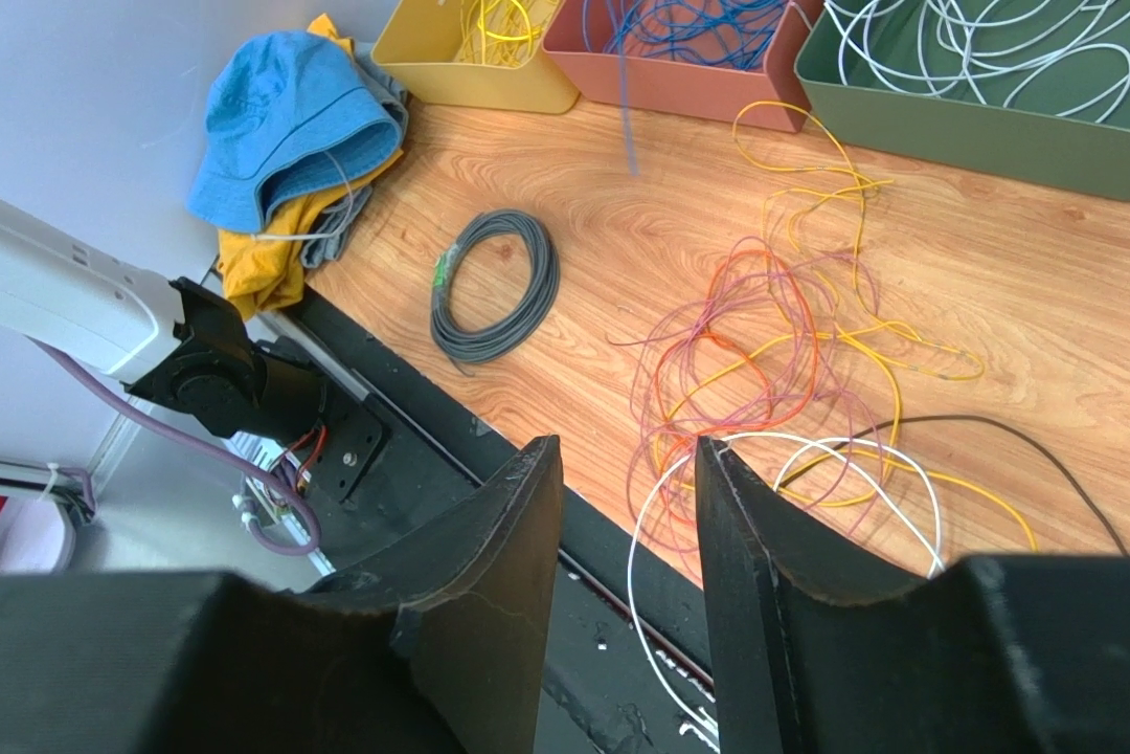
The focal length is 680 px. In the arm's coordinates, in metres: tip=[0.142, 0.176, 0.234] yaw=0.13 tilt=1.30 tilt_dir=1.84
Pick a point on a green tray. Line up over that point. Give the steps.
Green tray: at (1112, 158)
Going straight down, the gripper lands at: (845, 560)
Gap right in the image ≈ 0.145 m
Gap up in the image ≈ 0.159 m
Image right, in the arm's axes = (cos(yaw), sin(yaw)) = (cos(0.13), sin(0.13)) = (0.992, 0.130)
Image up, in the arm's axes = (-sin(yaw), cos(yaw)) = (-0.130, 0.992)
Move = gap right * image right + gap up * image up = 0.145 * (0.992, 0.130) + 0.159 * (-0.130, 0.992) = (0.123, 0.177) m
New position = tip + move = (0.142, 0.176) + (0.123, 0.177) = (0.265, 0.353) m
Distance to move = sqrt(0.123^2 + 0.177^2) = 0.216 m
Lined up to begin with (within 0.02 m)? 0.216 >= 0.02, so no
